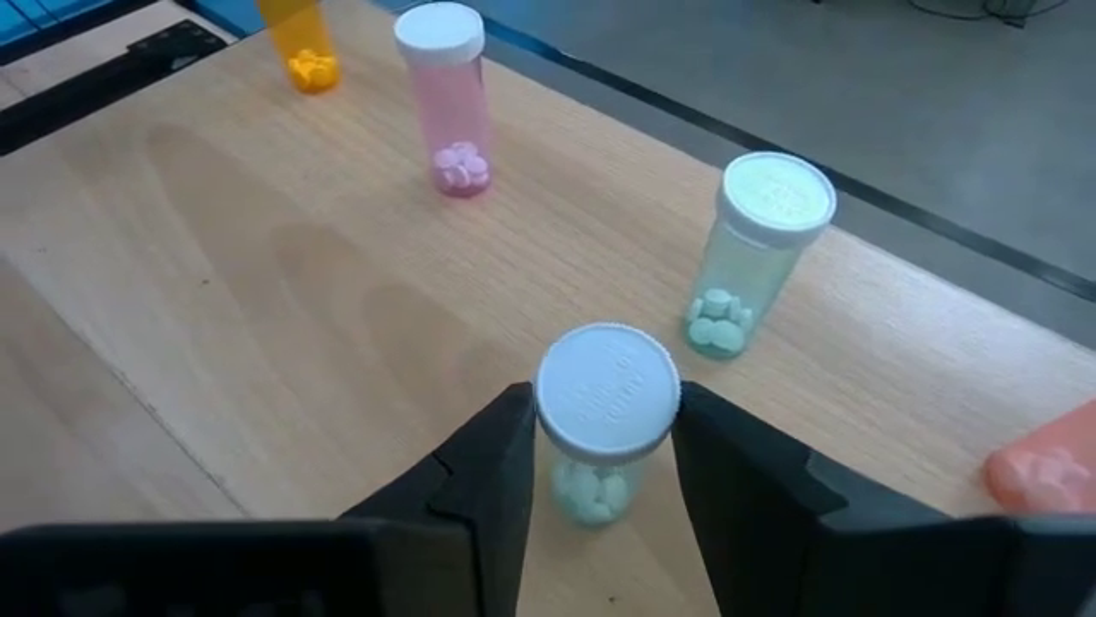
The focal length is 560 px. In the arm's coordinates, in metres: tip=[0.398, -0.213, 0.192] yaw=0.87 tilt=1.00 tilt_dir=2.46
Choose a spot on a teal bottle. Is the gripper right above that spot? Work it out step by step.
Teal bottle: pixel (600, 425)
Going straight down, the gripper lands at: (613, 402)
Error right in the image ≈ -0.003 m
Error up in the image ≈ -0.009 m
Image right, in the arm's axes = (cos(yaw), sin(yaw)) = (cos(0.87), sin(0.87)) = (0.645, 0.764)
Image up, in the arm's axes = (-sin(yaw), cos(yaw)) = (-0.764, 0.645)
Move = error right × image right + error up × image up = -0.003 × (0.645, 0.764) + (-0.009) × (-0.764, 0.645) = (0.005, -0.008) m
New position = tip + move = (0.398, -0.213) + (0.005, -0.008) = (0.403, -0.221) m
Distance to move = √(0.005² + (-0.008)²) = 0.009 m
Lined up (within 0.02 m)? 0.009 < 0.02, so yes
